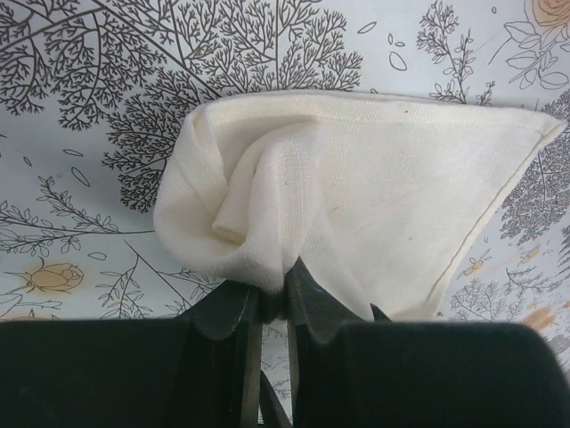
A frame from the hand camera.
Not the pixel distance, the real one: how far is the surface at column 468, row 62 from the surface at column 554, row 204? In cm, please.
about 16.2 centimetres
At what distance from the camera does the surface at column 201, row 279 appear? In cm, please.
about 17.7 centimetres
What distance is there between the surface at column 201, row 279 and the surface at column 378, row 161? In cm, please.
about 10.5 centimetres
